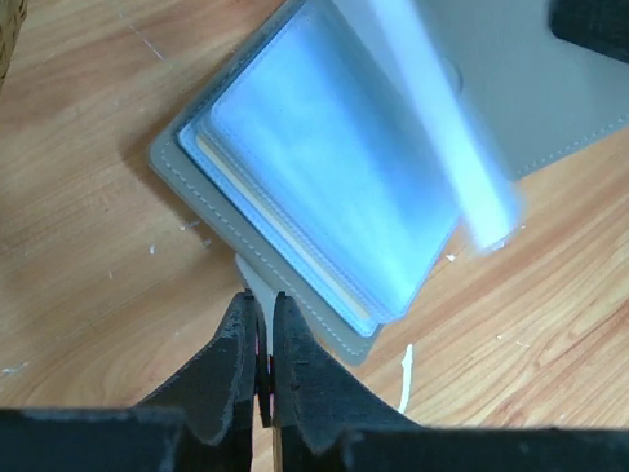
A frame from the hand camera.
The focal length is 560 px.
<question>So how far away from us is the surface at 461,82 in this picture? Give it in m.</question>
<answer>0.184 m</answer>
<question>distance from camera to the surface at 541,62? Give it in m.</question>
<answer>0.177 m</answer>
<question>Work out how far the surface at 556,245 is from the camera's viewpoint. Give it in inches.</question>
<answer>10.2 in</answer>
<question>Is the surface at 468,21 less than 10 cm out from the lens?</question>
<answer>No</answer>
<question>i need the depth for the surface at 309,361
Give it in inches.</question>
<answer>3.8 in</answer>
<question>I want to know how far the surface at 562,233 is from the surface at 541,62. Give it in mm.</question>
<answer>107 mm</answer>
